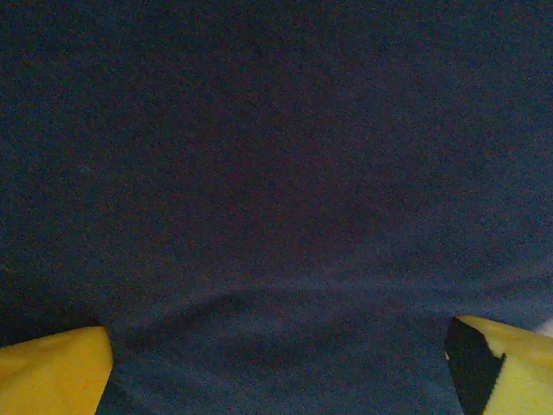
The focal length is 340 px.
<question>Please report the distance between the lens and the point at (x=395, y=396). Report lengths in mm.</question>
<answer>about 115 mm</answer>
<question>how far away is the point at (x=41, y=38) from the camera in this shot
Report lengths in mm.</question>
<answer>about 73 mm</answer>
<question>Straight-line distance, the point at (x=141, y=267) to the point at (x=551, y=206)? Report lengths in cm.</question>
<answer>about 12 cm</answer>
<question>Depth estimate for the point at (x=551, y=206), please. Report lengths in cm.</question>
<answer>about 10 cm</answer>
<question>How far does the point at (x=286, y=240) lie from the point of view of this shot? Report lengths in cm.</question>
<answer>about 9 cm</answer>
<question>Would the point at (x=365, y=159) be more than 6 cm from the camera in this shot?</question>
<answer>yes</answer>
